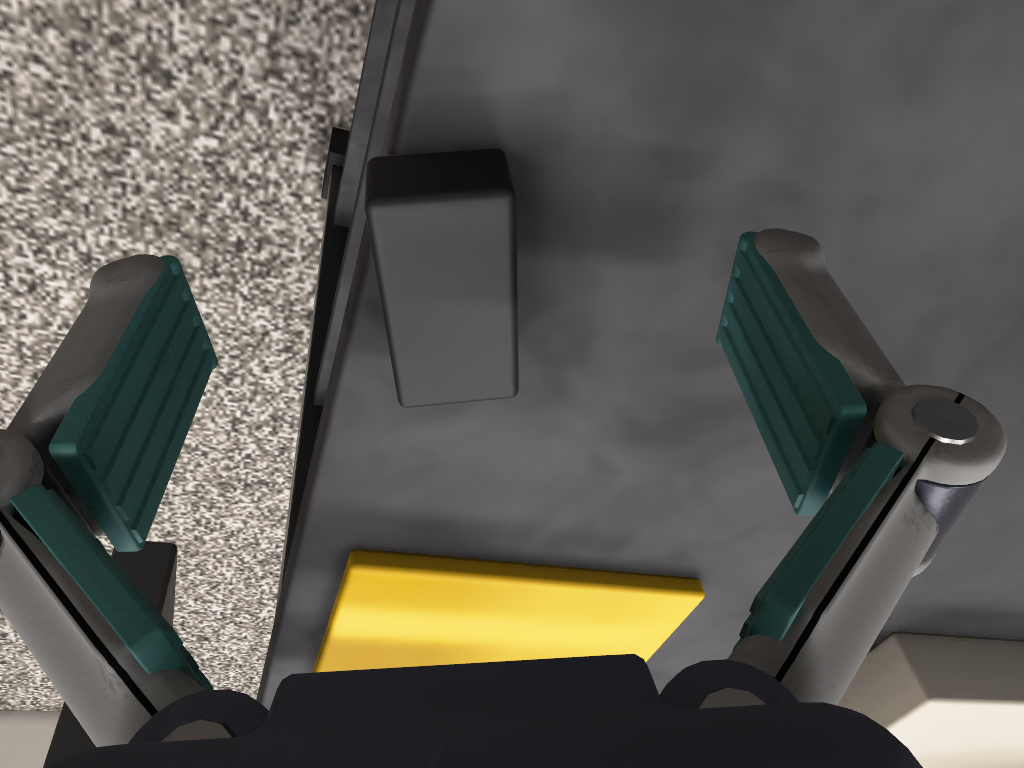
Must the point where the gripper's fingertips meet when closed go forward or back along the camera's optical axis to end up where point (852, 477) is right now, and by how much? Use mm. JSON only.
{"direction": "back", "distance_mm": 47}

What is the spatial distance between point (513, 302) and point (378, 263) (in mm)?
27

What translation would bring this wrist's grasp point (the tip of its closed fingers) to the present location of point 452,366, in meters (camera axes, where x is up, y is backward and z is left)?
(-0.013, -0.014, 0.004)

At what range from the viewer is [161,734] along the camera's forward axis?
0.067m

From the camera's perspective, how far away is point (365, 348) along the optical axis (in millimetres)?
166

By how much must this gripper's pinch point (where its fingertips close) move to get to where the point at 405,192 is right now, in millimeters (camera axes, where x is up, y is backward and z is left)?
(16, 11, 10)

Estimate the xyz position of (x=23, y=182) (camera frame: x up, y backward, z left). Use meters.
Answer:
(0.275, -1.001, 0.667)

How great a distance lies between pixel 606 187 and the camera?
146 millimetres

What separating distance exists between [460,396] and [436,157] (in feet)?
0.161

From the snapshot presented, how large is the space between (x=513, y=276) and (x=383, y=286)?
2.4 centimetres

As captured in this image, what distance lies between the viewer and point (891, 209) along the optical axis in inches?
6.20

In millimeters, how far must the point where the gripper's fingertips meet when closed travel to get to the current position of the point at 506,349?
17

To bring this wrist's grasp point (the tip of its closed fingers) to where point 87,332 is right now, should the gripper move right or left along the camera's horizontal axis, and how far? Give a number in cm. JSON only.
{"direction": "left", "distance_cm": 5.5}

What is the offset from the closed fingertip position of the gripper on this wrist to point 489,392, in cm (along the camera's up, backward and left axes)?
(-1.8, -2.0, -0.4)

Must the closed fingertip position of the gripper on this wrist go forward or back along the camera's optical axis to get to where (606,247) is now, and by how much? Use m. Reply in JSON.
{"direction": "forward", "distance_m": 0.020}

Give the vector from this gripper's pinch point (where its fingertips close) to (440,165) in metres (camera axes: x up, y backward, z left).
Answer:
(0.023, 0.004, 0.004)

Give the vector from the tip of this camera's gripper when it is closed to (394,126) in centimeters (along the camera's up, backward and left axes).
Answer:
(3.2, -0.2, 1.4)

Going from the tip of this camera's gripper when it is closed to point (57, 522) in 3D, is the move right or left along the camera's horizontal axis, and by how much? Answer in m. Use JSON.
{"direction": "left", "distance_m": 0.044}

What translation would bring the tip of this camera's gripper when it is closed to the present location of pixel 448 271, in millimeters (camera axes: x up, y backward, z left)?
(4, 2, 3)

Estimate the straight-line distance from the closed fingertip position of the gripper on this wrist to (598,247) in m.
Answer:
0.036
